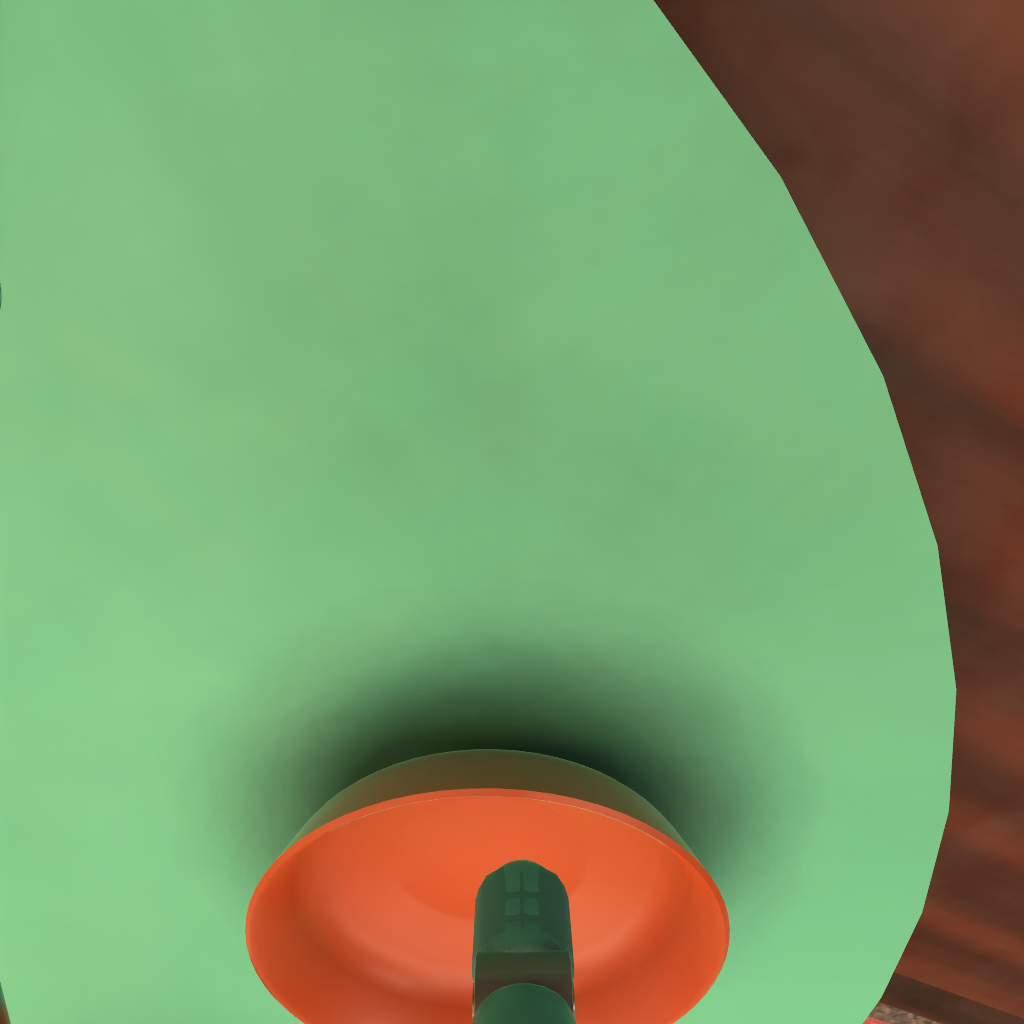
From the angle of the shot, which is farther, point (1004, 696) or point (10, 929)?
point (1004, 696)

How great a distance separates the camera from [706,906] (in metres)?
0.248

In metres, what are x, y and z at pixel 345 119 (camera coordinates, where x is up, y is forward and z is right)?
(0.072, 0.169, -0.030)

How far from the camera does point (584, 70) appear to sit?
0.539 ft

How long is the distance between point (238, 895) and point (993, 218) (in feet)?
0.965

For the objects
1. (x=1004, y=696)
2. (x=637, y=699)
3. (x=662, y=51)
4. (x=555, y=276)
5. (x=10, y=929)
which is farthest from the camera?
(x=1004, y=696)

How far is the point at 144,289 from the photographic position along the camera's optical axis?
186 mm

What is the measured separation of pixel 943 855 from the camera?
1.239 ft

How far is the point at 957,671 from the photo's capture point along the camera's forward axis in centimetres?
32.3

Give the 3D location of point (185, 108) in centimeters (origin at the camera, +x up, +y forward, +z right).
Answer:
(7.3, 16.7, -5.9)

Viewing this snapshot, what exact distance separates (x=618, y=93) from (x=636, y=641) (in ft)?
0.426

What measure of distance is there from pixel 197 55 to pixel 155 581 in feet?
0.394

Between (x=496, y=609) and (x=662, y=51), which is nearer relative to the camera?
(x=662, y=51)

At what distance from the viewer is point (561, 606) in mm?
230

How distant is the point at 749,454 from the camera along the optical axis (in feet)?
0.679

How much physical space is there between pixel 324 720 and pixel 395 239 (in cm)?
13.4

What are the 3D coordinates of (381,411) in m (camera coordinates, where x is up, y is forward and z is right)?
(0.022, 0.201, -0.028)

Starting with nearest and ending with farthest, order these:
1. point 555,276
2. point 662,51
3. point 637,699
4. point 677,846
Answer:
1. point 662,51
2. point 555,276
3. point 677,846
4. point 637,699

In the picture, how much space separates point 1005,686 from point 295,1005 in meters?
0.258

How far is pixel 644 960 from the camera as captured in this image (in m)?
0.279

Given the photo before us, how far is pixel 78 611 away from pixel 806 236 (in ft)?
0.624

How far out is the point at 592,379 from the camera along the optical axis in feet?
0.646

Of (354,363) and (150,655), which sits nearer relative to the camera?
(354,363)
